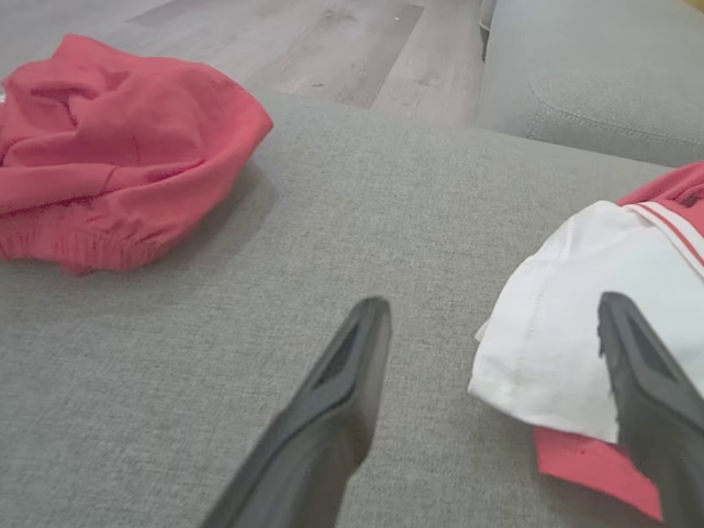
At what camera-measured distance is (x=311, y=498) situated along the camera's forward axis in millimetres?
73

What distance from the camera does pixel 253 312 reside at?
25.0 centimetres

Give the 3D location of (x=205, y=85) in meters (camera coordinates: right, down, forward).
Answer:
(-0.071, -0.090, 0.295)

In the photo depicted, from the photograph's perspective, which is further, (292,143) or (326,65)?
(326,65)

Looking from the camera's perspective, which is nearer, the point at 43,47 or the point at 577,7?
the point at 577,7

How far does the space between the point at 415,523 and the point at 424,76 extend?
5.184 feet

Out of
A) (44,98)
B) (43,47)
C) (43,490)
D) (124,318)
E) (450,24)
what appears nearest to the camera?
(43,490)

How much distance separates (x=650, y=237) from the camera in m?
0.23

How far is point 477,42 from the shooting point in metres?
1.97

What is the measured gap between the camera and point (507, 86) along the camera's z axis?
0.75 m

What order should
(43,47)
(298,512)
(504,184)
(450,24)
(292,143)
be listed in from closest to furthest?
(298,512) < (504,184) < (292,143) < (43,47) < (450,24)

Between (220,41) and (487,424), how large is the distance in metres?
1.64

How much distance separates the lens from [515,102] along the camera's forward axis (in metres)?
0.68

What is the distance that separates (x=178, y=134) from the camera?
0.26 metres

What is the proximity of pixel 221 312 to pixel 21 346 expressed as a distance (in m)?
0.07

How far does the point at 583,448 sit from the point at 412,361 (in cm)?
7.9

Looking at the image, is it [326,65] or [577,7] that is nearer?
[577,7]

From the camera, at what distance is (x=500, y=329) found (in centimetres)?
20.3

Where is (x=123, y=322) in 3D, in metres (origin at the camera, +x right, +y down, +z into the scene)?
(-0.090, 0.024, 0.247)

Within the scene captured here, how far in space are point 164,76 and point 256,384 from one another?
0.489 feet

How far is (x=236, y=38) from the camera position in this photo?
166.8cm

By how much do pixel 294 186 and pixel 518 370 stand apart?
0.19 metres

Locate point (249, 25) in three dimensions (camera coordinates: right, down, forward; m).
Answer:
(-0.304, -0.736, 1.777)
